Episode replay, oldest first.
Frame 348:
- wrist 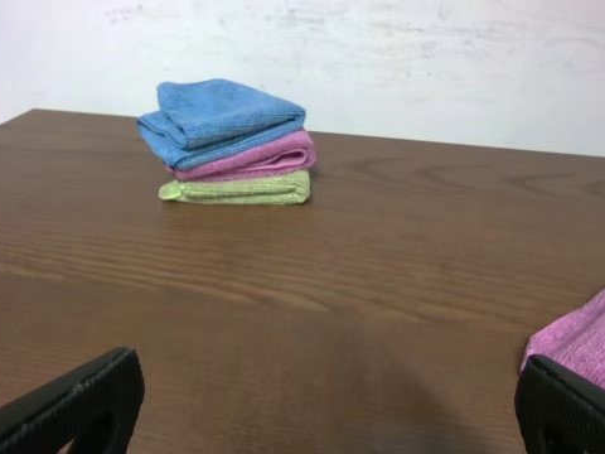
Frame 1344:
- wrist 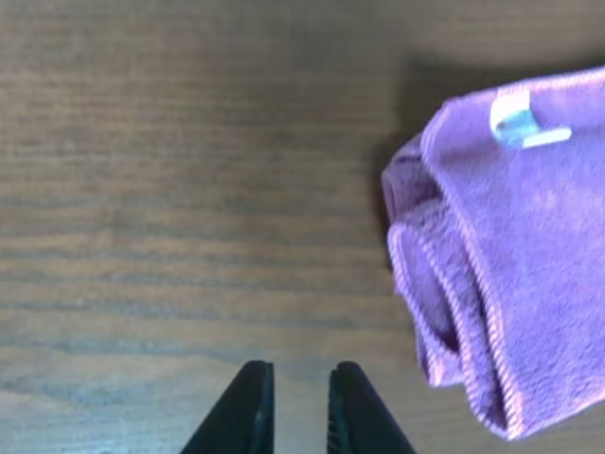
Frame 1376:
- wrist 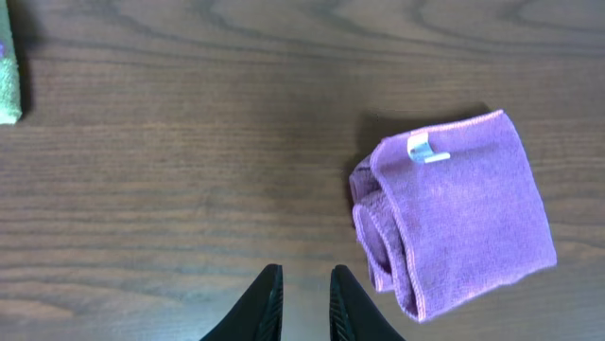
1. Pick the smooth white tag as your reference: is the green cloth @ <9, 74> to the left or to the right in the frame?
left
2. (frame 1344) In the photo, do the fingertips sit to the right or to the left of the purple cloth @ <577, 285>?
left
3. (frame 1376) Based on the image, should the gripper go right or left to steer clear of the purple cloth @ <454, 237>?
left
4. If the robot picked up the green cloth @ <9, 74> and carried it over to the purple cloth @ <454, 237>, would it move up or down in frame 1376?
down
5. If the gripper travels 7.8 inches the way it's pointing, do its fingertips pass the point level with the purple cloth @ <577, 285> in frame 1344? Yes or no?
Yes
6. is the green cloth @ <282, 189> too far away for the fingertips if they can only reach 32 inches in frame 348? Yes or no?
No
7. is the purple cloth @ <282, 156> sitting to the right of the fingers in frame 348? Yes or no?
No
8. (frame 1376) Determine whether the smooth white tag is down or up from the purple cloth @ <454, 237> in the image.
up
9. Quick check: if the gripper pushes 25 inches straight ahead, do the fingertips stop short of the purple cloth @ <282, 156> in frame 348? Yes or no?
No
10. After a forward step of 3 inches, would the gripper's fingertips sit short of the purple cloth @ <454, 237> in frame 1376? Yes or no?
Yes
